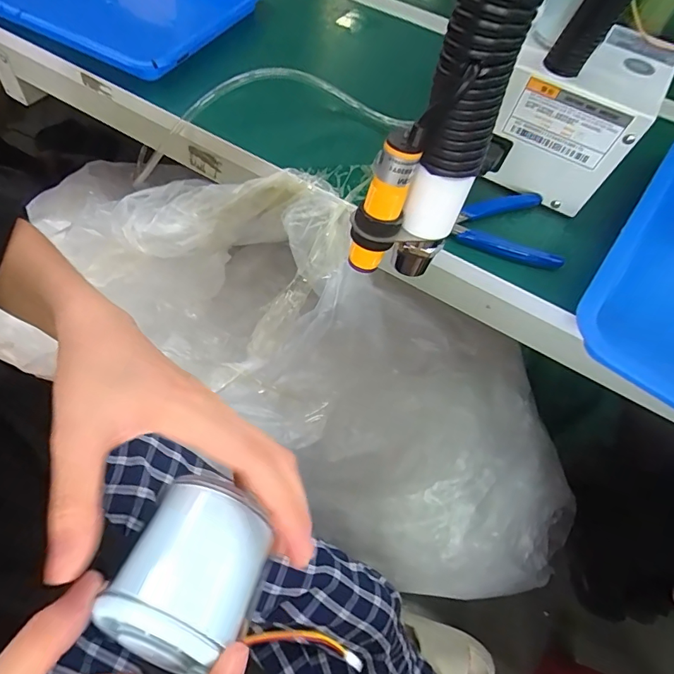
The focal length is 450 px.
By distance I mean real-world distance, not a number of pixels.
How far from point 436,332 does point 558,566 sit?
773mm

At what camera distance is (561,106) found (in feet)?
1.253

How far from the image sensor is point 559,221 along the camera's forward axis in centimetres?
45.2

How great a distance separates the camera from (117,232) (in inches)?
17.86

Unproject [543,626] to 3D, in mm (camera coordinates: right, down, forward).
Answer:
(405, 579, 958)

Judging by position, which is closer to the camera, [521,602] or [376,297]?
[376,297]

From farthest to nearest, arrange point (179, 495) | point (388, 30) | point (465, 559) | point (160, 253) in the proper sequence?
point (465, 559) → point (388, 30) → point (160, 253) → point (179, 495)

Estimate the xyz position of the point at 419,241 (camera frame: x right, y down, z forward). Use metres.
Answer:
(0.039, -0.047, 0.227)

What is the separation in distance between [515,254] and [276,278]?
1.181 feet

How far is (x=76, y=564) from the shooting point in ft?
0.508

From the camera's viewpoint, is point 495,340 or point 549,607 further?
point 549,607

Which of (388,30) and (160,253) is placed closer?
(160,253)

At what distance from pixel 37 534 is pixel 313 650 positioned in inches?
13.87

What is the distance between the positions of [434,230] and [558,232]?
0.272m

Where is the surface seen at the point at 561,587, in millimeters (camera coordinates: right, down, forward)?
(452, 516, 987)

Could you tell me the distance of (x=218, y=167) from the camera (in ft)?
1.527

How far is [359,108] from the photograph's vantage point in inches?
18.60

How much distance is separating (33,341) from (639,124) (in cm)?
59.3

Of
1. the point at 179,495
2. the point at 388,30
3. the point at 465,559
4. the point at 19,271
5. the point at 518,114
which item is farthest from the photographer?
the point at 465,559

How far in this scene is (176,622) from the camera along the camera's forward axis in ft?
0.492

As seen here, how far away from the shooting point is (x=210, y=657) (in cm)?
15.3

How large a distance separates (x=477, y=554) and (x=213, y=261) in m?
0.595

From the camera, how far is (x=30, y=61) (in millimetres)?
487
